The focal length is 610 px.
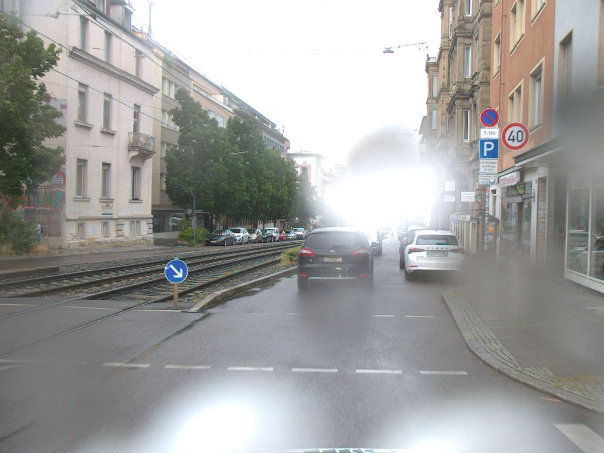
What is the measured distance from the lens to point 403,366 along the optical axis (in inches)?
269

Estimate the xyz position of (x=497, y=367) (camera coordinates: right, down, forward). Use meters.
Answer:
(2.16, 1.49, 6.68)

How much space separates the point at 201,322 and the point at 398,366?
524 centimetres

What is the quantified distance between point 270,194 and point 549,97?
6033cm

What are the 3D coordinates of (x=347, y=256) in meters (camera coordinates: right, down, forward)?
(1.01, 0.62, 13.41)

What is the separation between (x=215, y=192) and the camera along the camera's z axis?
6594cm

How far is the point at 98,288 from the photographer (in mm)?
16542

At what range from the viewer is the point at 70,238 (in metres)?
35.5

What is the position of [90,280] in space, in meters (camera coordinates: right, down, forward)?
(-6.61, 1.61, 19.29)

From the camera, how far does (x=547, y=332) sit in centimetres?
819

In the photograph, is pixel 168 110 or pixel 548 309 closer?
pixel 548 309

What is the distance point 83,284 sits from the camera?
1811cm

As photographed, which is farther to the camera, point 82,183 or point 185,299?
point 82,183

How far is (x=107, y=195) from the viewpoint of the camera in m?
40.6

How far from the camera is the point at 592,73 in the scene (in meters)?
13.1

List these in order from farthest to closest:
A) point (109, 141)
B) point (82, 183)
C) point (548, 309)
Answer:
point (109, 141) → point (82, 183) → point (548, 309)

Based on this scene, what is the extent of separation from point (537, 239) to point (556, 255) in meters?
2.13

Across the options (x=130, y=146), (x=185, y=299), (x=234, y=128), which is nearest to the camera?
(x=185, y=299)

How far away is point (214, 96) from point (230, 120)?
9.89 m

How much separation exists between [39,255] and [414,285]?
2038 centimetres

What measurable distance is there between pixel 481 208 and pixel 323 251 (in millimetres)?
20278

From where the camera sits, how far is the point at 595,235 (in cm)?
1246

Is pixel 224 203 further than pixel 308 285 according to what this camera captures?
Yes
